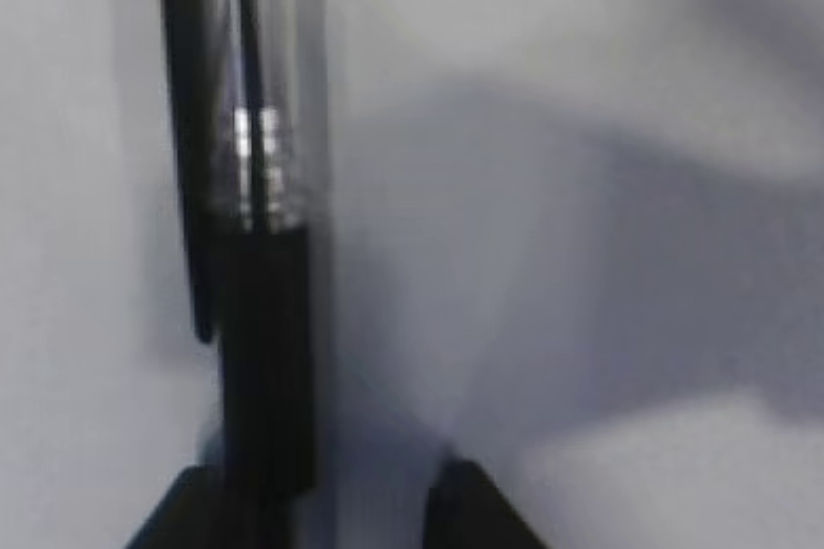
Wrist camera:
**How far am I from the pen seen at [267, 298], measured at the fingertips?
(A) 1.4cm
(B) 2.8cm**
B

